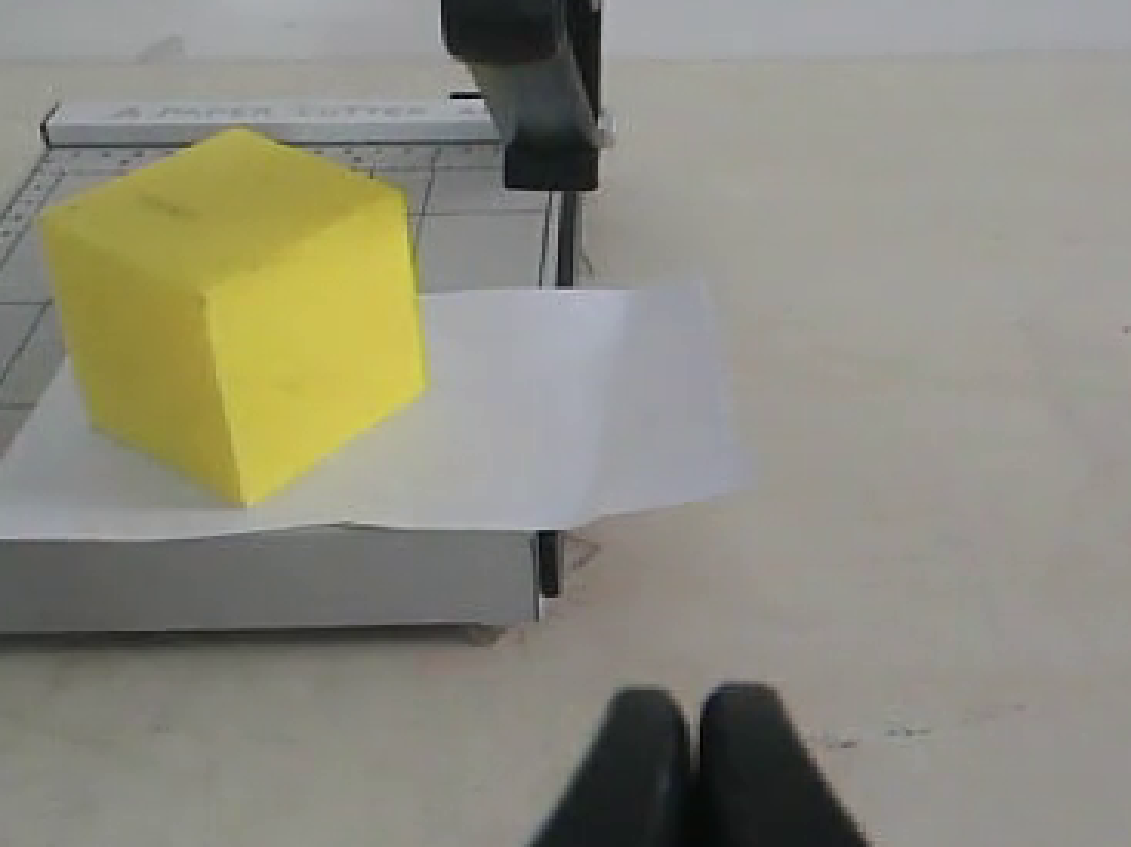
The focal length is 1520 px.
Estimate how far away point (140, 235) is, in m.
0.352
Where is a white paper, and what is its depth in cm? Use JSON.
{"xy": [574, 405], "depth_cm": 39.9}
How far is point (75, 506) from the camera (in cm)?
36.6
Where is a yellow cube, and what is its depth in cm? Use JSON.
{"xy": [232, 281], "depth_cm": 33.7}
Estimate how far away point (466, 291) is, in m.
0.443
